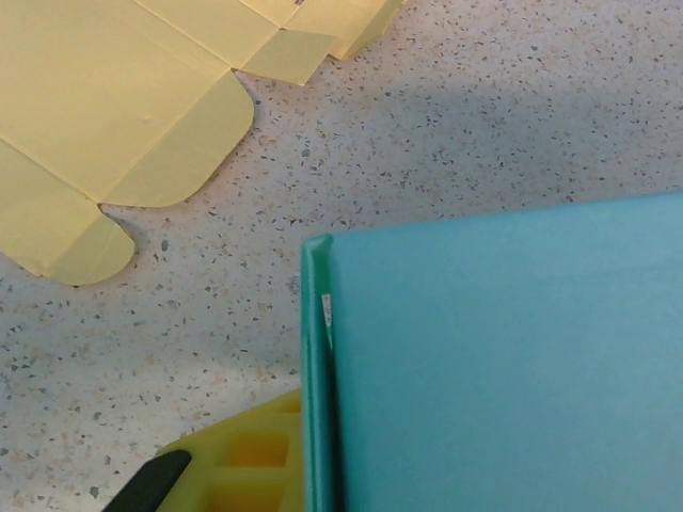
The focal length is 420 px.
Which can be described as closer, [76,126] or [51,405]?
[51,405]

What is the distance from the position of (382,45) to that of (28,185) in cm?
20.3

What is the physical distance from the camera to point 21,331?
0.579ft

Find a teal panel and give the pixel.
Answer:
(502, 363)

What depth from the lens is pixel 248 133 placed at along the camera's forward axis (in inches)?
8.64

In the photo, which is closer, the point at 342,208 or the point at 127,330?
the point at 127,330

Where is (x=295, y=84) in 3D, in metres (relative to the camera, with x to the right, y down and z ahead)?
(-0.026, -0.095, 0.232)

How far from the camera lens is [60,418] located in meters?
0.170

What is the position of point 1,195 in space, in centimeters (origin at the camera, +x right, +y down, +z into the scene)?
(-15.6, -2.7, 18.9)

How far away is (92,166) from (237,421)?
178mm

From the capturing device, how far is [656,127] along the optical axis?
26.6 centimetres

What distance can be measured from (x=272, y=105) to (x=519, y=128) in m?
0.146

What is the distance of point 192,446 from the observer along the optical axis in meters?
0.064

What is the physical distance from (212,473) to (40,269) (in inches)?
6.82

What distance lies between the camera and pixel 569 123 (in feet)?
0.839

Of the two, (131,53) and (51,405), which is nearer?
(51,405)

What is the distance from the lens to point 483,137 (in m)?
0.242

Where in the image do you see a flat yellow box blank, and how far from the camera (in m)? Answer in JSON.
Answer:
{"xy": [107, 107], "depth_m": 0.209}

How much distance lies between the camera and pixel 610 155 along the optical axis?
0.834ft
